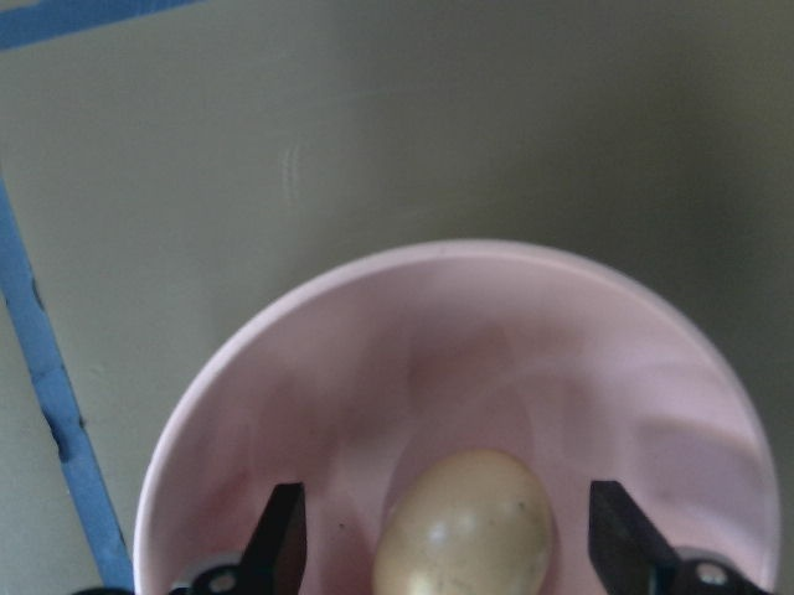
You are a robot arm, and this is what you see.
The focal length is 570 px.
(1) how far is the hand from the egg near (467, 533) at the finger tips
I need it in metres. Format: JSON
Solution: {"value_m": 0.018}
